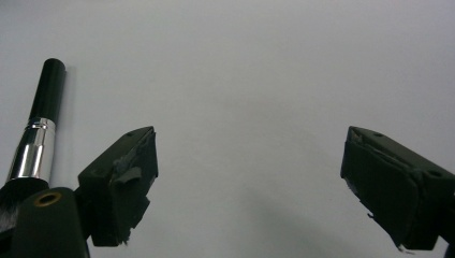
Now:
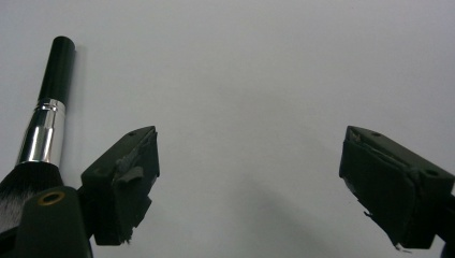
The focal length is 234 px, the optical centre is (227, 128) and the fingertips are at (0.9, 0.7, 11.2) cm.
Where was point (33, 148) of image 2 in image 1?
[23, 165]
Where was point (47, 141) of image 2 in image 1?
[37, 158]
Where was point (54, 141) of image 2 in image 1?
[44, 157]
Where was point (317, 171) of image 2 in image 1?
[313, 175]
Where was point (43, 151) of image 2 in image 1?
[33, 167]
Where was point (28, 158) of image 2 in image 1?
[18, 175]
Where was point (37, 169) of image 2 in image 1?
[26, 184]
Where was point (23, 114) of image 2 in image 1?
[14, 134]
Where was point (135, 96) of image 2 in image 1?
[125, 110]
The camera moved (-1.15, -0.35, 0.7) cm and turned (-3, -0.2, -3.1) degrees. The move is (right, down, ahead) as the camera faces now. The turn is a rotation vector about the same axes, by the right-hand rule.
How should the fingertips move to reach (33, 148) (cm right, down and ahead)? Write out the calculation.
Match in image 1: (23, 165)
Lens distortion: small
Corrected for the turn = (23, 165) rotated by (3, 0.2, 3.1) degrees = (24, 142)
Disparity in x = 24 - 33 = -9 px, too small to triangulate
Depth ≈ 13.9 cm
Right of the camera = (x - centre x) × depth / focal length = (33 - 227) × 13.9 / 234 = -11.5 cm
Down from the camera = (y - centre y) × depth / focal length = (148 - 128) × 13.9 / 234 = 1.2 cm
From the fingertips = (right, down, depth) - fingertips = (-11.5, 1.2, 13.9) - (0.9, 0.7, 11.2) = (-12.4, 0.5, 2.7) cm
Between the fingers? no
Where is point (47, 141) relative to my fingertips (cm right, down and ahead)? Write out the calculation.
Match in image 1: (37, 158)
Lens distortion: small
Corrected for the turn = (37, 158) rotated by (3, 0.2, 3.1) degrees = (38, 135)
Disparity in x = 38 - 47 = -9 px, too small to triangulate
Depth ≈ 14.6 cm
Right of the camera = (x - centre x) × depth / focal length = (47 - 227) × 14.6 / 234 = -11.2 cm
Down from the camera = (y - centre y) × depth / focal length = (141 - 128) × 14.6 / 234 = 0.8 cm
From the fingertips = (right, down, depth) - fingertips = (-11.2, 0.8, 14.6) - (0.9, 0.7, 11.2) = (-12.1, 0.1, 3.4) cm
Between the fingers? no
